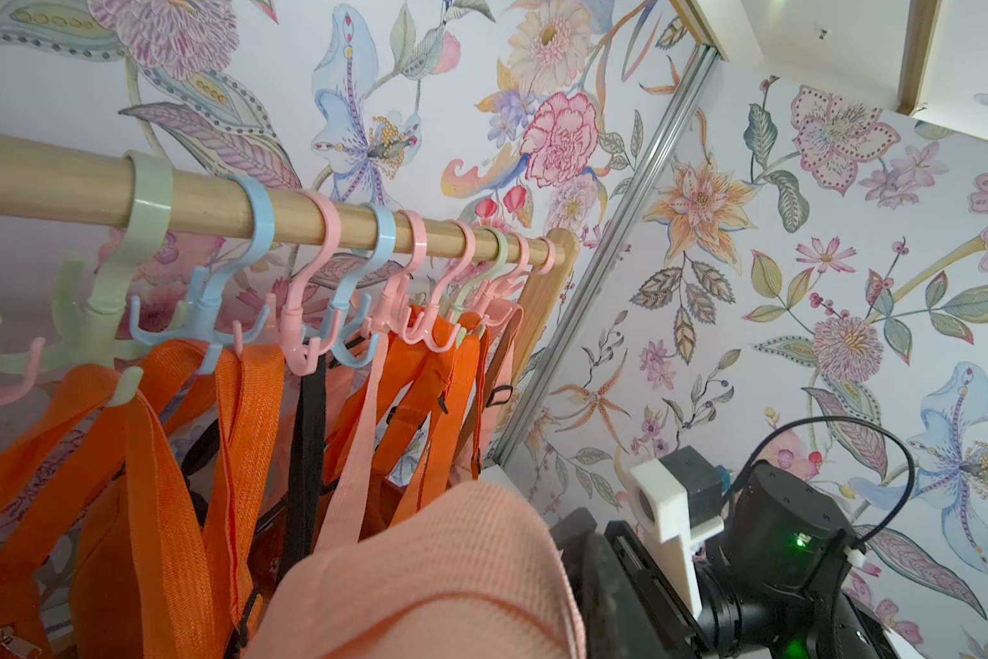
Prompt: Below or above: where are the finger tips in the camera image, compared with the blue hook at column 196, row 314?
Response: below

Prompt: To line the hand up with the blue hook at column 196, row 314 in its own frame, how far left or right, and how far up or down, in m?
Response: left 0.203 meters and down 0.025 meters

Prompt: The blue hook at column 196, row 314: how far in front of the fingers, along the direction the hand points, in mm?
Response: 164 millimeters

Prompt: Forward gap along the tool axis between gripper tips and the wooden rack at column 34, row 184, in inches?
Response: 4.1 inches

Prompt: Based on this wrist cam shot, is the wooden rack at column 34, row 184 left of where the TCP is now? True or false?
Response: true

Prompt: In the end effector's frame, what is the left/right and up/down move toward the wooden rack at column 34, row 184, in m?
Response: left 0.192 meters and up 0.057 meters

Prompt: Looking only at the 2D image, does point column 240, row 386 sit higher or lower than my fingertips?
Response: higher

